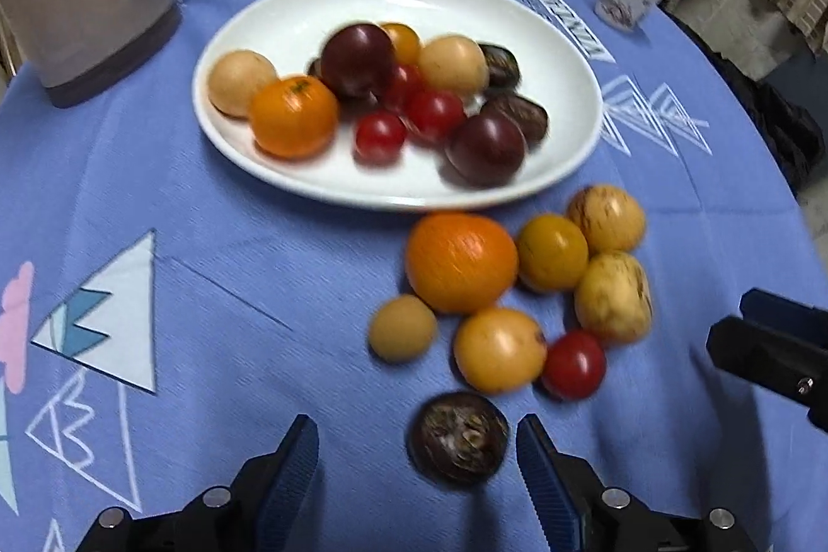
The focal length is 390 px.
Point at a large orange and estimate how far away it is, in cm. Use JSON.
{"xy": [461, 263], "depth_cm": 14.7}
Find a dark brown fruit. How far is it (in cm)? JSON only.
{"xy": [459, 445], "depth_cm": 14.9}
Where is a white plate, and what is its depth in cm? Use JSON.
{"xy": [568, 83], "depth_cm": 21.9}
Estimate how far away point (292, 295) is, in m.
0.18
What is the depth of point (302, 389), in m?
0.17
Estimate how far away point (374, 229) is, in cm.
19.2
